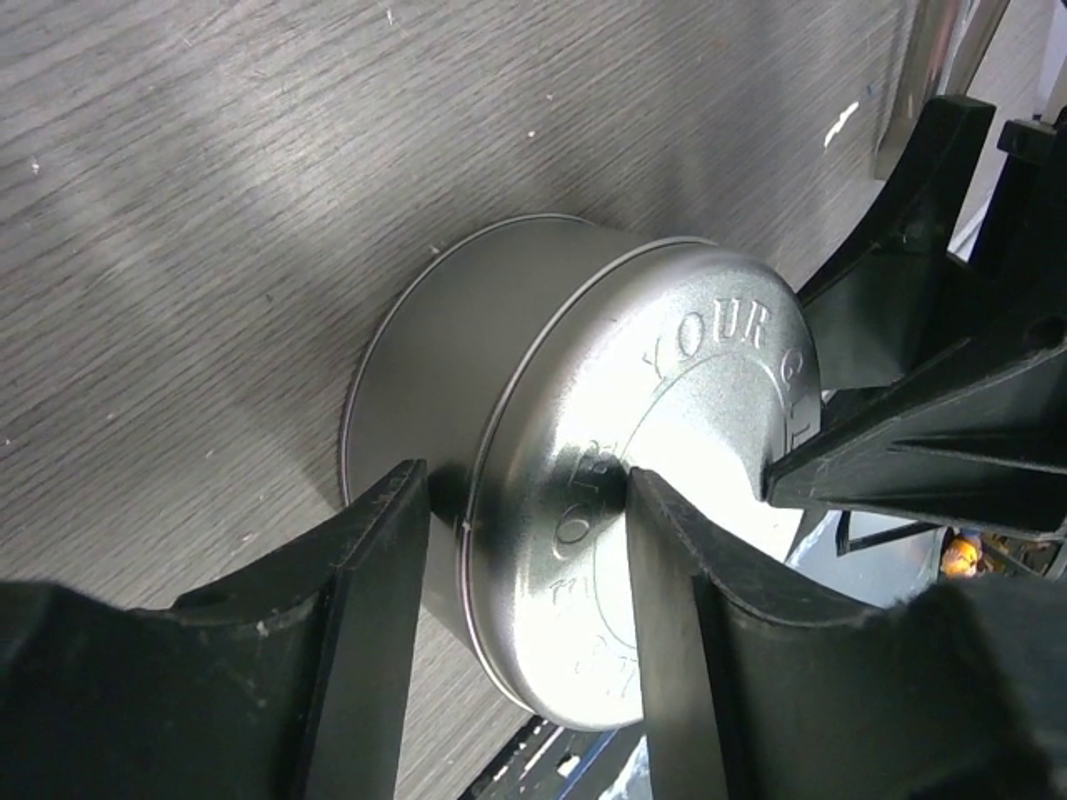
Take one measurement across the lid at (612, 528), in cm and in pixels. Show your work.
Real size ≈ 12.3 cm
Edges: (516, 696), (765, 266)
Apparent size = √((765 - 516)² + (696 - 266)²) = 497 px
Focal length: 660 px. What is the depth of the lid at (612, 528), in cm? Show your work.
Distance = focal length × real size / apparent size = 660 × 12.3 / 497 = 16.3 cm
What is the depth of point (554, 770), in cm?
32.6
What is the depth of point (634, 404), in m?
0.147
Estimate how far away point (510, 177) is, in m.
0.188
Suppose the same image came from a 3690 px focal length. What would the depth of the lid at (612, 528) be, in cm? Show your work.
Distance = focal length × real size / apparent size = 3690 × 12.3 / 497 = 91.3 cm
